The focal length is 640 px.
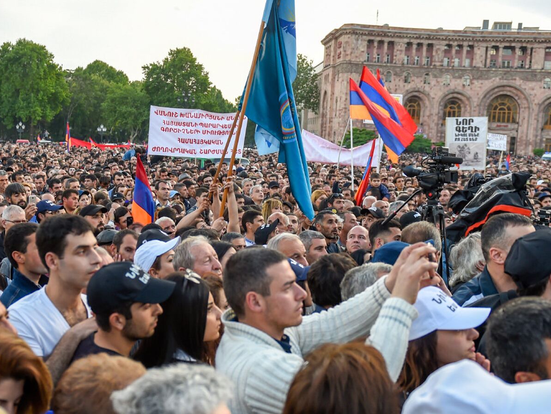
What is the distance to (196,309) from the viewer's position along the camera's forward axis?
126 inches

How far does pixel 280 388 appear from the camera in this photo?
2.53 metres

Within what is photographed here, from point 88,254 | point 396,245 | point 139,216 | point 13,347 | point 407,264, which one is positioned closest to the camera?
point 13,347

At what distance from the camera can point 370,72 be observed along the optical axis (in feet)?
45.0

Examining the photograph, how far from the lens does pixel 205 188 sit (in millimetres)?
12574

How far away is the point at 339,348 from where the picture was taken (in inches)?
91.4

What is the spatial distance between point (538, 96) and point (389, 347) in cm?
7493

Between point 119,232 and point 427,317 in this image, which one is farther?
point 119,232

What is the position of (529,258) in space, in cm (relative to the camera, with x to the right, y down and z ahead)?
(139, 28, 366)

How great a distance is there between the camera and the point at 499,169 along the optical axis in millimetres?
27548

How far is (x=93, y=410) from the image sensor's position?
215 centimetres

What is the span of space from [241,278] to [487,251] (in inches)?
80.0

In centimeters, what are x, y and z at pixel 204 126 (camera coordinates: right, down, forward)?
(-137, -154, 1225)

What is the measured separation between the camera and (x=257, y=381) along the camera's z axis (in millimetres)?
2571

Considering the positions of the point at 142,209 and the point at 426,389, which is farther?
the point at 142,209

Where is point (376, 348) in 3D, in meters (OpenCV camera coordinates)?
(0.40, 0.56, 2.59)

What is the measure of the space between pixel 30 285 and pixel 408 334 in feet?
9.71

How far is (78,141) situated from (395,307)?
45.0 meters

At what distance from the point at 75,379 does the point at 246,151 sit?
153 feet

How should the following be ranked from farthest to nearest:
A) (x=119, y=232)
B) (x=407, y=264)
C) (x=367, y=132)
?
1. (x=367, y=132)
2. (x=119, y=232)
3. (x=407, y=264)

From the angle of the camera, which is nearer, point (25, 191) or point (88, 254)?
point (88, 254)

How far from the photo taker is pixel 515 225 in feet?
13.9

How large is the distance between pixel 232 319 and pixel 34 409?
1.05m
